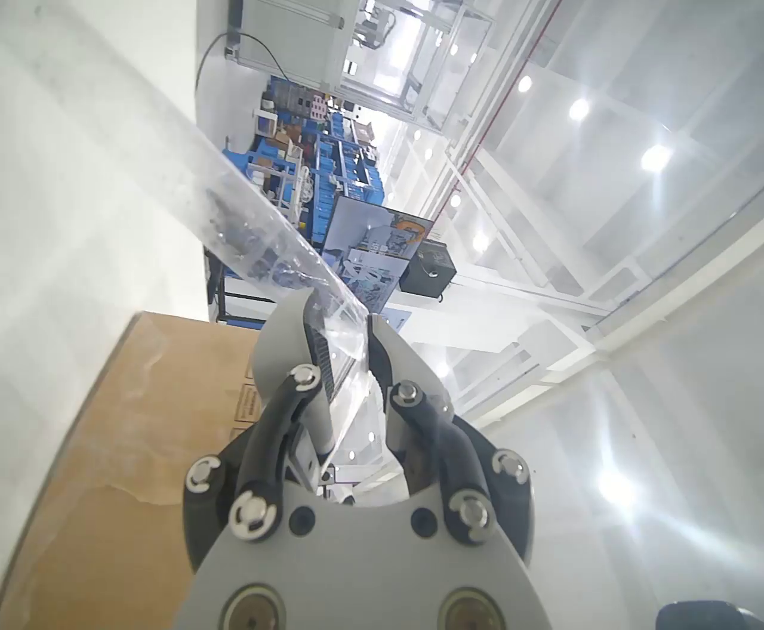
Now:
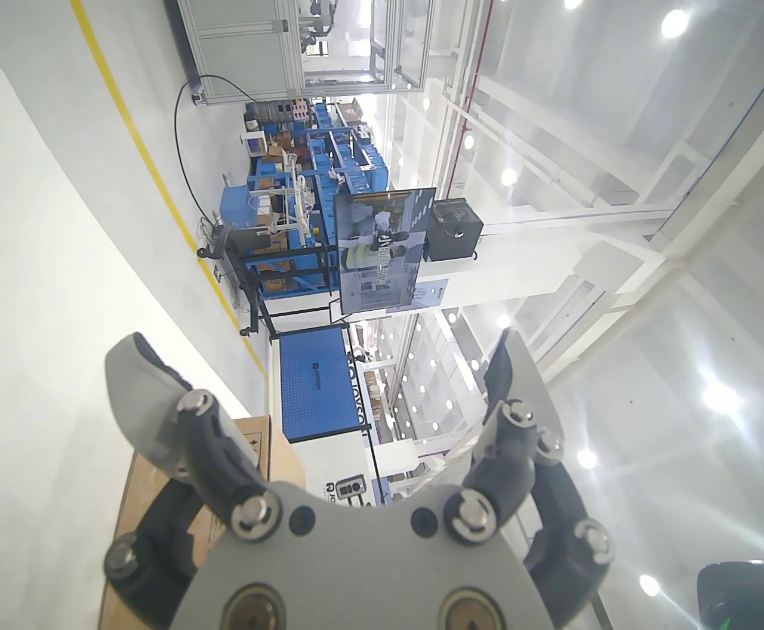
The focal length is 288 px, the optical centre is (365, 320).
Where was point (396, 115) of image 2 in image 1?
[398, 154]
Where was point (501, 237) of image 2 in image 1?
[466, 289]
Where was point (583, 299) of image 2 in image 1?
[516, 367]
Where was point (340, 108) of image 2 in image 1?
[355, 125]
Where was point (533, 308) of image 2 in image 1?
[471, 363]
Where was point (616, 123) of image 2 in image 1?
[582, 226]
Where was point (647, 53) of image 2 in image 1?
[625, 176]
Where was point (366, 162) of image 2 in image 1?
[367, 181]
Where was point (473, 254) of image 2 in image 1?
[439, 296]
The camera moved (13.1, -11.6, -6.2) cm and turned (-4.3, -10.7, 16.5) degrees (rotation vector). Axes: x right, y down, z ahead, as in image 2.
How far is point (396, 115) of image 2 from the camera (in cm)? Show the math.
In image 1: (398, 154)
Lens distortion: small
Without the rotation = (398, 154) rotated by (4.3, 10.7, -16.5) degrees = (400, 109)
Disparity in y = 109 - 115 = -6 px, too small to triangulate
Depth ≈ 552.5 cm
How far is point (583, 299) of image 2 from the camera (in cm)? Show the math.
In image 1: (516, 367)
Lens distortion: too large to triangulate
Depth ≈ 453.2 cm
